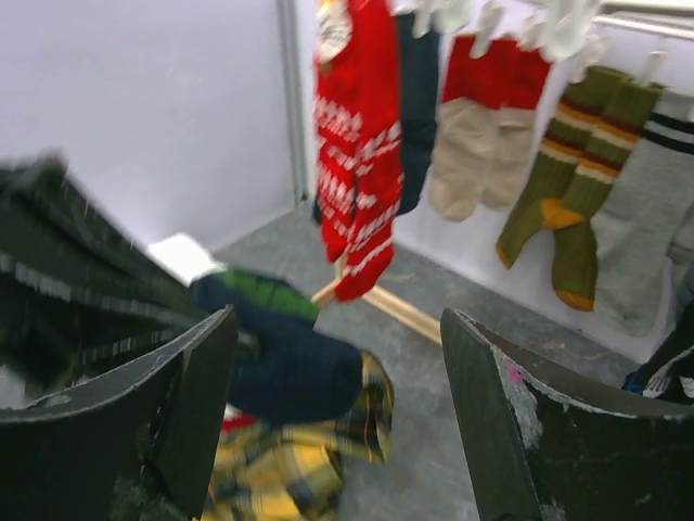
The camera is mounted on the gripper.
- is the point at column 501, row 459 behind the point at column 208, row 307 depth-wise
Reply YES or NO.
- NO
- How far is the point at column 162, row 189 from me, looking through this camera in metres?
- 0.800 metres
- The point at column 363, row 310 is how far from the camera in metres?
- 0.731 metres
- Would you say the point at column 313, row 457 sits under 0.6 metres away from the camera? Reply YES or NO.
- YES
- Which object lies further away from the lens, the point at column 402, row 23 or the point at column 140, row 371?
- the point at column 402, row 23
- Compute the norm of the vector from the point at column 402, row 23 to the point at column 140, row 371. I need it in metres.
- 0.429 metres
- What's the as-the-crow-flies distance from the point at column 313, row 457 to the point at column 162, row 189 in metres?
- 0.586 metres
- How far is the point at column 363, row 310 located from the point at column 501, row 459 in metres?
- 0.637 metres
